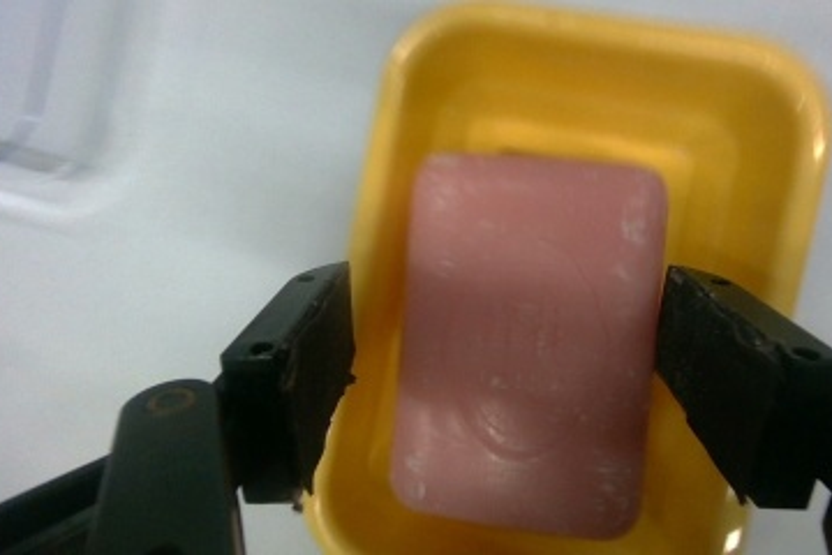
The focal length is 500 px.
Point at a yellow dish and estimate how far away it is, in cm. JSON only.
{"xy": [692, 102], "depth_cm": 11.6}
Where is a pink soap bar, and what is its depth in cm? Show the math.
Position in the image: (535, 237)
Edge pixels: (510, 525), (543, 159)
Apparent size = sqrt((543 - 510)^2 + (525 - 159)^2) = 367 px
Physical size: about 7.5 cm
Distance = focal length * physical size / apparent size = 500 * 7.5 / 367 = 10.2 cm
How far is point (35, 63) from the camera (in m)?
0.159
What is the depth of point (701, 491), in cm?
10.7
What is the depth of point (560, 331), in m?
0.099
